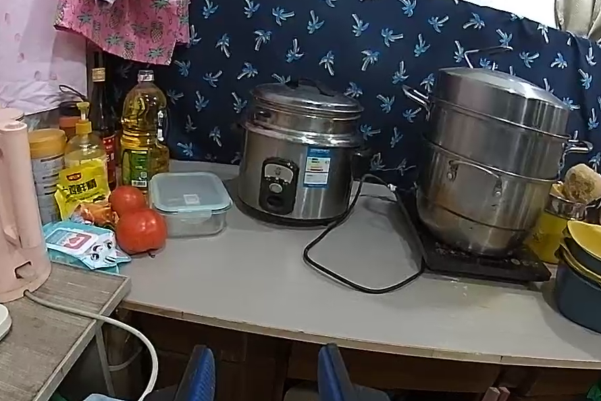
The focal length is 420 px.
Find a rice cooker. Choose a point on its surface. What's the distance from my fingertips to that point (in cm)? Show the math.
Where the fingertips would meet: pixel (263, 354), depth: about 13.1 cm
Rice cooker: pixel (303, 136), depth: about 74.9 cm
Forward = object depth - fingertip depth = 74.9 - 13.1 = 61.8 cm
Right of the fingertips: about 7.3 cm
Down from the fingertips: about -23.9 cm
Total distance = sqrt(forward^2 + right^2 + down^2) = sqrt(61.8^2 + 7.3^2 + (-23.9)^2) = 66.7 cm
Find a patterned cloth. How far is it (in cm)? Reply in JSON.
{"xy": [367, 41], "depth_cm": 88.8}
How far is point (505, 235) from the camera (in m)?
0.678
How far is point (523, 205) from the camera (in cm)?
64.7
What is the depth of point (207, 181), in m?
0.842
